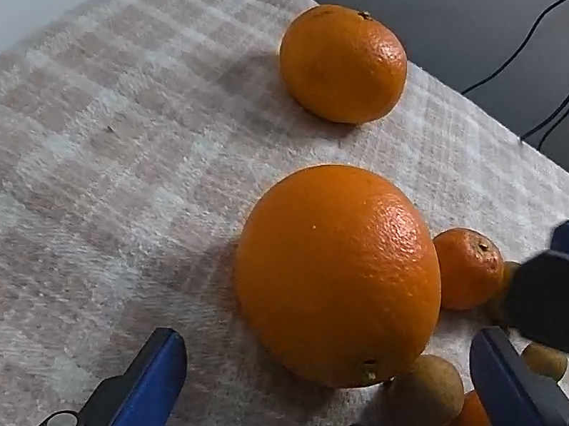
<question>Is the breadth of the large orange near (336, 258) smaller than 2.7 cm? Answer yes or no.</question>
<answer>No.</answer>
